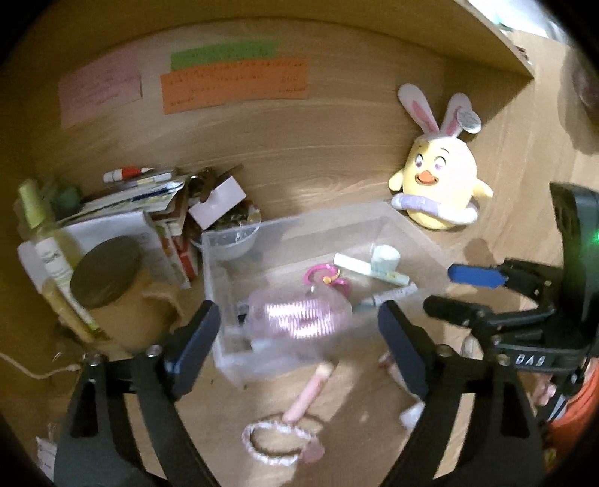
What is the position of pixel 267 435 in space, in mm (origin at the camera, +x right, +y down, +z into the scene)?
(-29, 171, 150)

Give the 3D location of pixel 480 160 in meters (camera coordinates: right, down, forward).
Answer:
(0.354, -0.161, 0.324)

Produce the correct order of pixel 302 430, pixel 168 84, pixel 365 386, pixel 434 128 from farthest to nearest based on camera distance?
pixel 434 128, pixel 168 84, pixel 365 386, pixel 302 430

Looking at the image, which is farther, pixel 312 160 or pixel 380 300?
pixel 312 160

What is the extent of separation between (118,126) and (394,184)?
498mm

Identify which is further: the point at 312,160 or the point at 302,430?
the point at 312,160

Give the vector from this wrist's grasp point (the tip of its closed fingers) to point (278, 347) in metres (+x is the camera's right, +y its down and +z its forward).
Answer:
(-0.015, 0.039, 0.019)

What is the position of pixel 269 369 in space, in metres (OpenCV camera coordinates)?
(-0.025, 0.108, 0.176)

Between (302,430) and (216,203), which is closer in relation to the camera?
(302,430)

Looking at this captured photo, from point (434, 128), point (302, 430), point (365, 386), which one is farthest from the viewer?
point (434, 128)

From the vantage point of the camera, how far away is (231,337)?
16.5 cm

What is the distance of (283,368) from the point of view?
0.187 metres

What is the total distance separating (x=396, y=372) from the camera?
18.6cm

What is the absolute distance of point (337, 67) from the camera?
10.94 inches

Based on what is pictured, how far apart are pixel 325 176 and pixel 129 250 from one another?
1.065ft

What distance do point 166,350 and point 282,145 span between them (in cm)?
32.5

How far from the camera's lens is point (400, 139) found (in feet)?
1.292

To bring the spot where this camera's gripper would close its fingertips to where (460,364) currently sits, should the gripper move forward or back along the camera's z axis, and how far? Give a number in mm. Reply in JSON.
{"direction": "back", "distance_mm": 72}

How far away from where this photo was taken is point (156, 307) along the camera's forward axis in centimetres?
18.5

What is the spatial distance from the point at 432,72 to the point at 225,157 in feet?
1.444

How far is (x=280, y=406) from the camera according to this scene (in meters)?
0.174

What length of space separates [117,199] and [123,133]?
11.7cm

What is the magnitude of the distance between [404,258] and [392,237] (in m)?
0.036

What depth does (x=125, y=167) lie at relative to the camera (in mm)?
250

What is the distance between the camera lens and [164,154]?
0.269m

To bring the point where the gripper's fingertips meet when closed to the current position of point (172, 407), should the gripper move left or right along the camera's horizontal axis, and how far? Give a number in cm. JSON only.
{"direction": "left", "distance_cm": 3.8}

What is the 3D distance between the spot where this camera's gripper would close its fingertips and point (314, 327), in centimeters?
2.7
